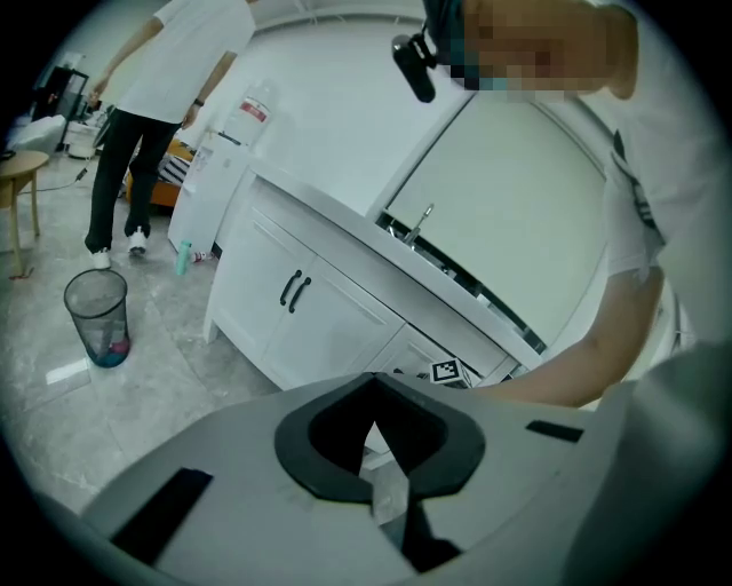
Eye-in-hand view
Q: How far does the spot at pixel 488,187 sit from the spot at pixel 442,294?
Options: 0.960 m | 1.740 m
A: 0.960 m
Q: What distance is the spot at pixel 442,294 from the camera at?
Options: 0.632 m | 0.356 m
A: 0.356 m
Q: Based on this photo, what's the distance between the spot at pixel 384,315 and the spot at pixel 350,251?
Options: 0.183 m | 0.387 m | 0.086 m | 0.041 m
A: 0.183 m
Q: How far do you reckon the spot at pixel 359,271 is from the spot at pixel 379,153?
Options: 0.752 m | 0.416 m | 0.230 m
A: 0.752 m
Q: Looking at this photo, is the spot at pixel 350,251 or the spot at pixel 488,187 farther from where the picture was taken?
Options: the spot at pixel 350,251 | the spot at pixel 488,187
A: the spot at pixel 488,187
